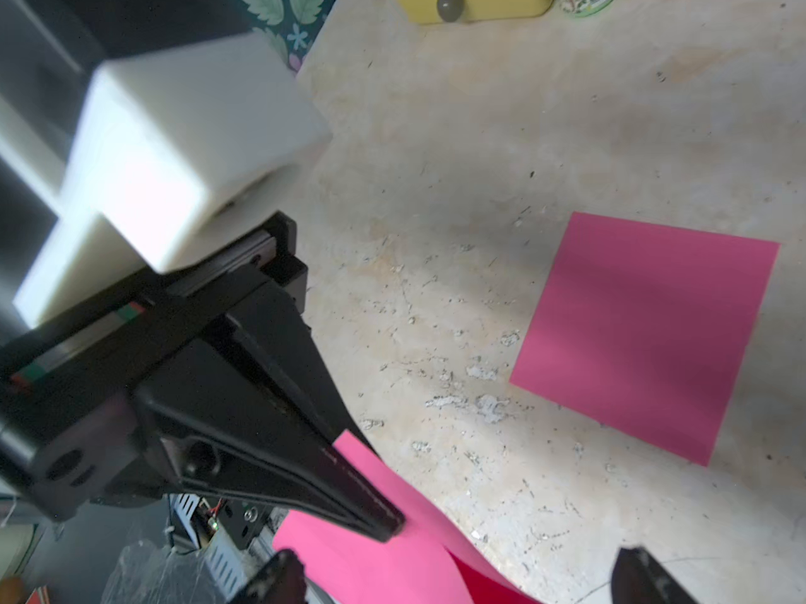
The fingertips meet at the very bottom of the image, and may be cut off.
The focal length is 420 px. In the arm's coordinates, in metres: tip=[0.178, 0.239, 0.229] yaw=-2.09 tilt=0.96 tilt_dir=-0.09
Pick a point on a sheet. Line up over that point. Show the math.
Sheet: at (413, 591)
Where the gripper would land: (623, 534)
Offset right in the picture ≈ -0.027 m
Offset up in the picture ≈ -0.010 m
Picture right, in the arm's axes = (cos(yaw), sin(yaw)) = (cos(-2.09), sin(-2.09)) = (-0.496, -0.868)
Picture up, in the arm's axes = (-sin(yaw), cos(yaw)) = (0.868, -0.496)
Move = offset right × picture right + offset up × picture up = -0.027 × (-0.496, -0.868) + (-0.010) × (0.868, -0.496) = (0.005, 0.028) m
Goal = tip + move = (0.178, 0.239) + (0.005, 0.028) = (0.183, 0.267) m
Distance to move = √(0.005² + 0.028²) = 0.028 m
Lined up before the move (within 0.02 m)? 0.028 ≥ 0.02, so no
